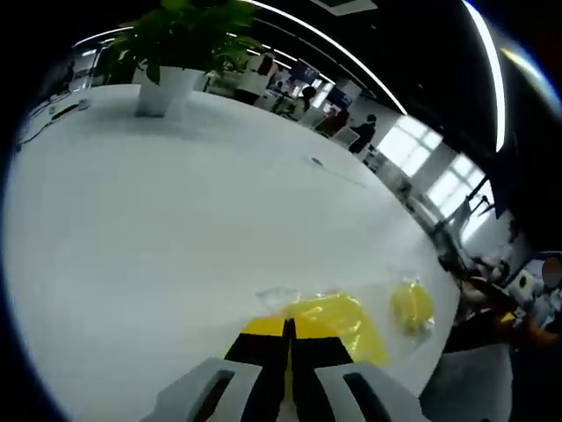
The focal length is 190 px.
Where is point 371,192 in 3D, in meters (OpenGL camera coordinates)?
(0.307, 0.137, -0.655)

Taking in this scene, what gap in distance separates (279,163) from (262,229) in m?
0.21

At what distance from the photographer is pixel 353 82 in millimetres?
4156

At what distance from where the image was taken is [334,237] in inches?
11.22

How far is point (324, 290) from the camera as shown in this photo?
0.20 meters

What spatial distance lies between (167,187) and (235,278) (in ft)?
0.44

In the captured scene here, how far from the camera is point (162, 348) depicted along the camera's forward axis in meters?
0.08

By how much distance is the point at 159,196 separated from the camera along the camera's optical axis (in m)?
0.17

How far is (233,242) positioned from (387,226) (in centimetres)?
45.1

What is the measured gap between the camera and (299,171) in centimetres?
40.5

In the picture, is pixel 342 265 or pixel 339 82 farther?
pixel 339 82

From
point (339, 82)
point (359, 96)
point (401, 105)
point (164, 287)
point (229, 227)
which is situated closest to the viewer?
point (164, 287)

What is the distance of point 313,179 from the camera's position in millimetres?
410

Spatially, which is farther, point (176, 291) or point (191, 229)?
point (191, 229)

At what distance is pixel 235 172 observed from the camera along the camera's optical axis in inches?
10.67

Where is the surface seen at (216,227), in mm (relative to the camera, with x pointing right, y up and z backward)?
(-77, 1, -183)

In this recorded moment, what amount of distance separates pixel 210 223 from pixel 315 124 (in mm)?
2781
